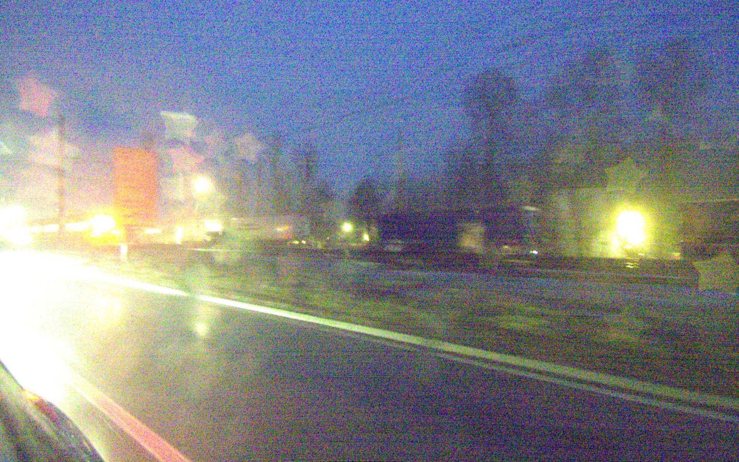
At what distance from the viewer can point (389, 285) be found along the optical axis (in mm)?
8524

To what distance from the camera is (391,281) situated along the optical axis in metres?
9.27

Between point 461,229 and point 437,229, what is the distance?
7.15ft

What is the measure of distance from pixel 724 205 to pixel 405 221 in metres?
21.3

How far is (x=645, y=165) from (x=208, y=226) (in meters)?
53.7

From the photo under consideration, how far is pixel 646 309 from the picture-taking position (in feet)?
19.4

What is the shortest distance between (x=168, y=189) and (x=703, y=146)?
120ft

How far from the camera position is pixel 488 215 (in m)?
30.0

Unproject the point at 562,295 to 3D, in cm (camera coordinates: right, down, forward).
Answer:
(358, 116, 694)

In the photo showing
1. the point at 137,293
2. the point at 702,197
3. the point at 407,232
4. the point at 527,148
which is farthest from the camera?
the point at 527,148

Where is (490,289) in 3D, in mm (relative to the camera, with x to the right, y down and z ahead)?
(2513, 1151, 7640)

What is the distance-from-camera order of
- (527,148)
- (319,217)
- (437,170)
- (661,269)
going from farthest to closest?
(319,217), (437,170), (527,148), (661,269)

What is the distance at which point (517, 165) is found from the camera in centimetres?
3867

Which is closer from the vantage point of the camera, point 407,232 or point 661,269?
point 661,269

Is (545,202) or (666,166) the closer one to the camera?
(666,166)

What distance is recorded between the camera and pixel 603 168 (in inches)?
1317

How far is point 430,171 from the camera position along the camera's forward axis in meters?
52.1

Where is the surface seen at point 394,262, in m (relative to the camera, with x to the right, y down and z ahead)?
(0.98, 1.02, 12.33)

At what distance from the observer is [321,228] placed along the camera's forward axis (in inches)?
2196

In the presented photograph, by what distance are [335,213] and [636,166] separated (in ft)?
120

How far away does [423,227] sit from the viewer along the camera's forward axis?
33.8 m

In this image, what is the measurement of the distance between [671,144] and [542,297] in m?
32.2

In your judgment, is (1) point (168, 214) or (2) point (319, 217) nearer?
(1) point (168, 214)
